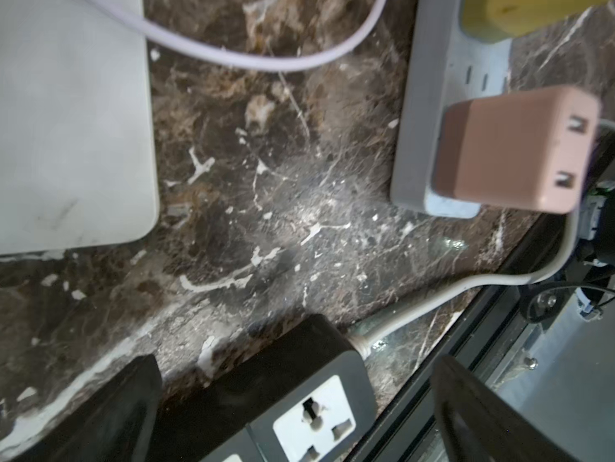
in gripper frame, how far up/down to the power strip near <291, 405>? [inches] down 1.3
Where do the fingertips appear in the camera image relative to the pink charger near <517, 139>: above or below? Below.
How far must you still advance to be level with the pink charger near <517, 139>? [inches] 1.6
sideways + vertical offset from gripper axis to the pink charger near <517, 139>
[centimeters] right 8.3, up 6.4
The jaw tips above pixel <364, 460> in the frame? Yes.
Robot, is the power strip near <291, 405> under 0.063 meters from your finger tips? Yes.
